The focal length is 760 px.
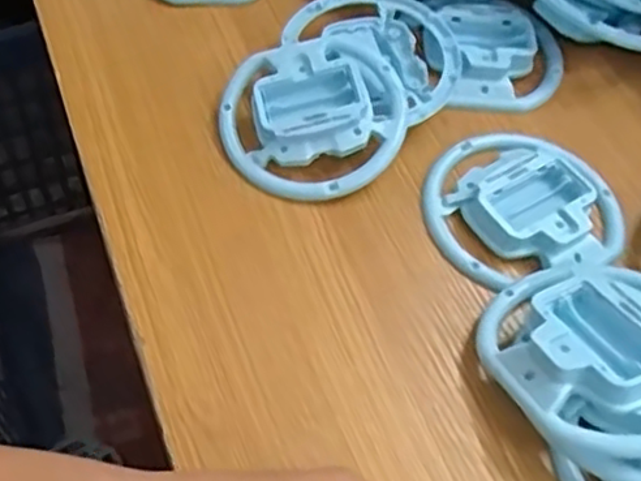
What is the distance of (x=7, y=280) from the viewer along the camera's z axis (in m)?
1.084

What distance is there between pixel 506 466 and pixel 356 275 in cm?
11.3

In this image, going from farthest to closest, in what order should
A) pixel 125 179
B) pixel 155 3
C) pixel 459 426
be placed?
pixel 155 3, pixel 125 179, pixel 459 426

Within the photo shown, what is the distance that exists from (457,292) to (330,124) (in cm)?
11.2

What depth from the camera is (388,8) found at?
487mm

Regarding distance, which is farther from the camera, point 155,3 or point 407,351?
point 155,3

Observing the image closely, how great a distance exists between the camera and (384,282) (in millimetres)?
411

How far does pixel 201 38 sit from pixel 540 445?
1.003ft

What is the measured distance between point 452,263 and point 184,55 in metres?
0.210

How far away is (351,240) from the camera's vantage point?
1.376 feet

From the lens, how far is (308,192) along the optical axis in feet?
1.406

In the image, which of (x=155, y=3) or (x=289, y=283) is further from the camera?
(x=155, y=3)

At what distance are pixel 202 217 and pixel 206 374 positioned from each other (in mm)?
91

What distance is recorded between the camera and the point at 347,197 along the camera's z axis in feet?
1.412

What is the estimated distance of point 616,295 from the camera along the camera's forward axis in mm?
380

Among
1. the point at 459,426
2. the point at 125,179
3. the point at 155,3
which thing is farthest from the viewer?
the point at 155,3

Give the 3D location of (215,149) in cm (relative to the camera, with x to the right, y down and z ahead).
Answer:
(-6.1, -5.3, 43.8)

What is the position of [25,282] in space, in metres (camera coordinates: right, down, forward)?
(-0.446, 0.064, 1.096)

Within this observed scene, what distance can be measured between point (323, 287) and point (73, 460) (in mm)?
169

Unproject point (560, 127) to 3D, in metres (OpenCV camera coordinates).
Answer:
(0.142, -0.069, 0.491)

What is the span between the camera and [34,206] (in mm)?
1152

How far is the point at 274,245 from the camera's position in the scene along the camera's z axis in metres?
0.407
